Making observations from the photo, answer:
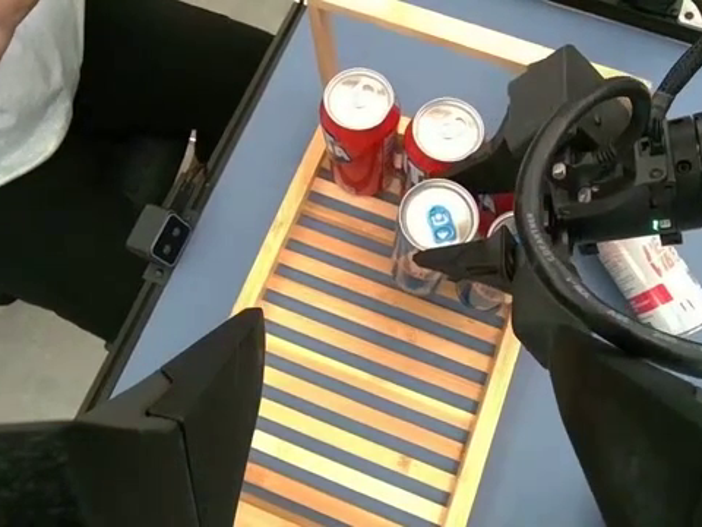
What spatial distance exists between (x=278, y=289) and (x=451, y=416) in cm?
19.6

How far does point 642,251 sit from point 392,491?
0.977 feet

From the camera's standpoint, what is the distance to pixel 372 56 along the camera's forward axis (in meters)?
0.53

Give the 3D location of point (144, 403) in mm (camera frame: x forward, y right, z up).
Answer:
(69, -29, -20)

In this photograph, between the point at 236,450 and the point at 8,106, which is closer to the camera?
the point at 236,450

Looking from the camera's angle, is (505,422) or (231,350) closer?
(231,350)

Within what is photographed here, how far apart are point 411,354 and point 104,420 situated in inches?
15.17

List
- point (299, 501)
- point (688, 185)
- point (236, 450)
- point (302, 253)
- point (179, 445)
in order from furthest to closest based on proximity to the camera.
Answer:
point (302, 253) → point (299, 501) → point (688, 185) → point (236, 450) → point (179, 445)

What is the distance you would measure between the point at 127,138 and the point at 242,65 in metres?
0.17

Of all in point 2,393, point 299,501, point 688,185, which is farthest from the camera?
point 2,393

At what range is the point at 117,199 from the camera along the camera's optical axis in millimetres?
575

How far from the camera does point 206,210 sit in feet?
1.60

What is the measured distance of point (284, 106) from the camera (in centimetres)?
51.8

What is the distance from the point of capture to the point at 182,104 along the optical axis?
1.982ft

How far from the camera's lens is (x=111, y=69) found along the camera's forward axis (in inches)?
22.72

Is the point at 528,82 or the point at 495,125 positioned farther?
the point at 495,125

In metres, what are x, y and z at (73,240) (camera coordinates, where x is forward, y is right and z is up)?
(0.535, -0.302, 0.025)

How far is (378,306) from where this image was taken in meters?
0.45

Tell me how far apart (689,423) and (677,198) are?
186 mm

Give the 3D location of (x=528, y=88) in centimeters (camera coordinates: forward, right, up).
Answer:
(21.8, 8.3, 8.2)

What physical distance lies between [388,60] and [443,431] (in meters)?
0.39

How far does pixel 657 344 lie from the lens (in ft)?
0.29

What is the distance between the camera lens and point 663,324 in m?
0.39
